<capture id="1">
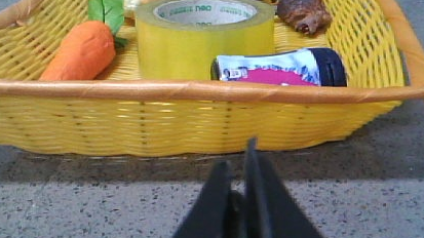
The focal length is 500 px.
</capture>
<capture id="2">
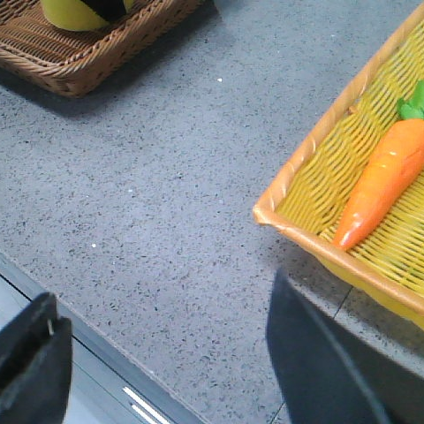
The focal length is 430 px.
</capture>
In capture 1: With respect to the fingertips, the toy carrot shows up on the left side of the frame.
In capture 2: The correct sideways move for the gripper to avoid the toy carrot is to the left.
